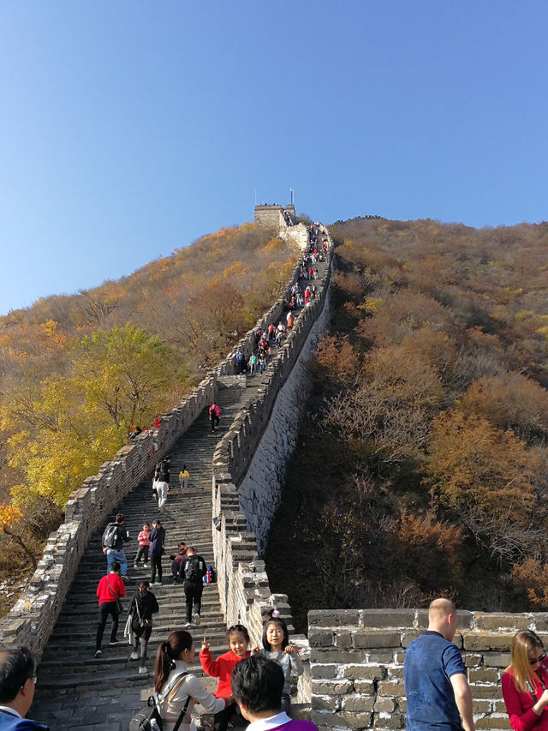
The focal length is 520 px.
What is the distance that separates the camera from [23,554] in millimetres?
15719

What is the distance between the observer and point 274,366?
66.1ft

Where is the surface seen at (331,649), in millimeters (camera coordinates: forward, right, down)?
(3656, 410, 2008)

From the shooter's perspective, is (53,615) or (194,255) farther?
(194,255)

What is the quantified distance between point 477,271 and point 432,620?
6598 centimetres

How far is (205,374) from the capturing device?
2597 cm

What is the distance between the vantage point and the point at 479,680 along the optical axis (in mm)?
3682

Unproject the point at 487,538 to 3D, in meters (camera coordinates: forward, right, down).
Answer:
(18.78, 7.78, 6.30)

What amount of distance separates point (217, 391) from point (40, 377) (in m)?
12.8

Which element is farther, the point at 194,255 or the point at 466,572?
the point at 194,255

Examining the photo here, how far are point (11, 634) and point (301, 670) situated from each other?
448 cm

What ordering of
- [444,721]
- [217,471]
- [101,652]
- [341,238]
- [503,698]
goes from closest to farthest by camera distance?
[444,721] → [503,698] → [101,652] → [217,471] → [341,238]

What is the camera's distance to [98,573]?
9961mm

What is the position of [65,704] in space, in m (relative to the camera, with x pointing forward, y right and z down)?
(6.96, -2.81, 4.56)

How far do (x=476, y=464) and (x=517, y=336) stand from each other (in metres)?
27.1

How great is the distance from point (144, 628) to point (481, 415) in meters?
20.0

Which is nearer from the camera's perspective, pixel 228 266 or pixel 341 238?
pixel 228 266

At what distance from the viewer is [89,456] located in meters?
16.2

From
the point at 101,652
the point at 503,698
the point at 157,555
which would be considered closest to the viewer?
the point at 503,698

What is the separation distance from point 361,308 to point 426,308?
4353mm

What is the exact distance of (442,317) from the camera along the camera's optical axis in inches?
1393

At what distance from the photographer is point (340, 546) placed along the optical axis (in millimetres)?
16156

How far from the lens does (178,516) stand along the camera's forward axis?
11930 millimetres
